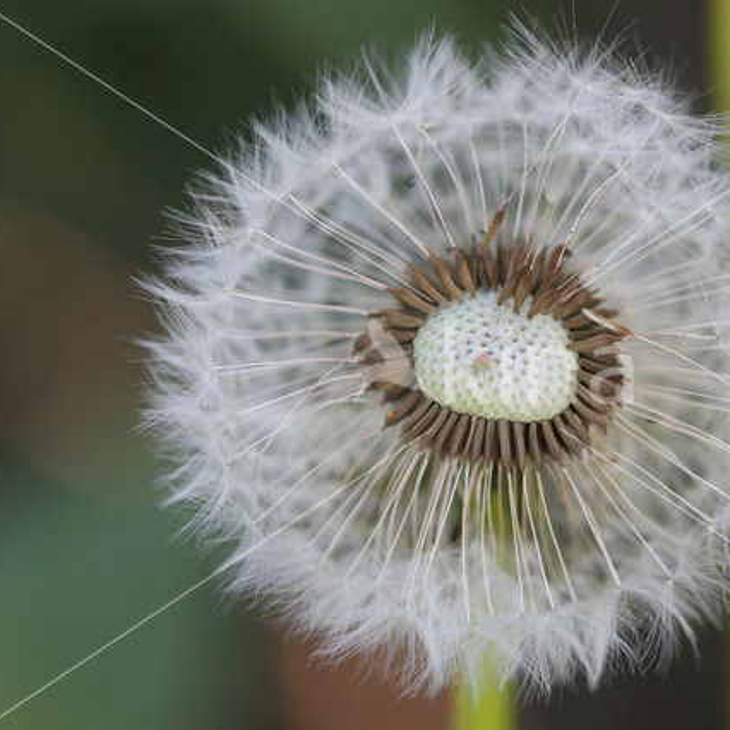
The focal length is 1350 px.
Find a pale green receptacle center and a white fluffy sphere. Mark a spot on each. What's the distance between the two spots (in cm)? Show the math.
Pale green receptacle center: pixel (496, 360), depth ≈ 8.7 cm
White fluffy sphere: pixel (436, 466), depth ≈ 9.2 cm
Difference in the image plane ≈ 0.8 cm
Depth difference = 9.2 − 8.7 = 0.5 cm
Total distance = √(difference in the image plane² + depth difference²) = √(0.8² + 0.5²) = 0.9 cm
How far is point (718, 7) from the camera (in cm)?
10.2
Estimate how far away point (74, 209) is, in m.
0.10
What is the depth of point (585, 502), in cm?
9.4
